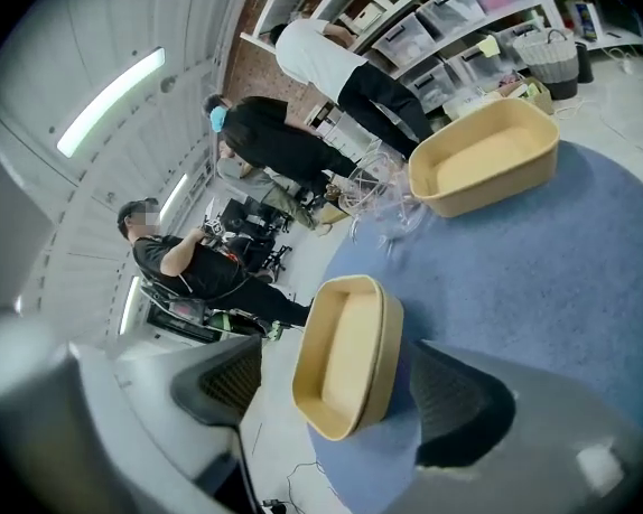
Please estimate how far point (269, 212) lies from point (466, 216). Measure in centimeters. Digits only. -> 383.6
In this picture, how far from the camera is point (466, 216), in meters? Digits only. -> 0.149
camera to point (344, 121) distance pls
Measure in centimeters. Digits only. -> 177.8
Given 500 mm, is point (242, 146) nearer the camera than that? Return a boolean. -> false
